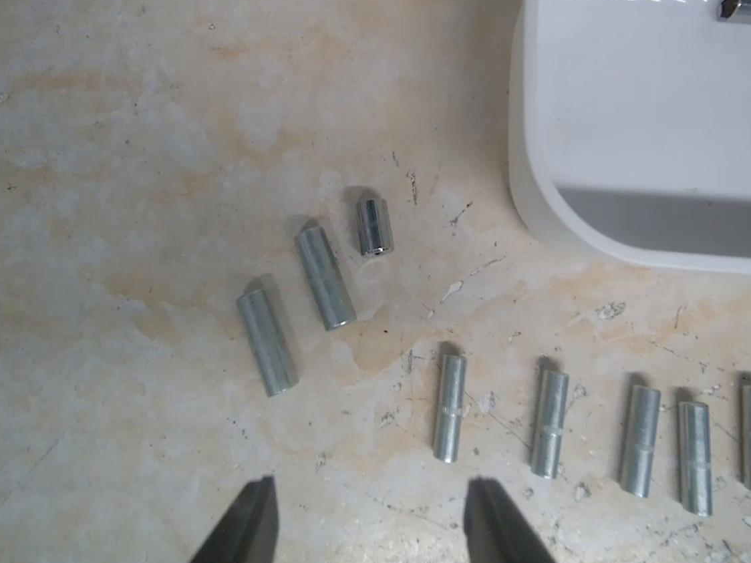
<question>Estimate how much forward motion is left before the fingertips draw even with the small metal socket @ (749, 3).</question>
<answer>About 21.0 cm.</answer>
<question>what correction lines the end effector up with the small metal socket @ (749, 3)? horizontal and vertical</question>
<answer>Right by 19.8 cm, up by 8.9 cm.</answer>
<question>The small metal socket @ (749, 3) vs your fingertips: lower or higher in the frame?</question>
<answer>Higher.</answer>
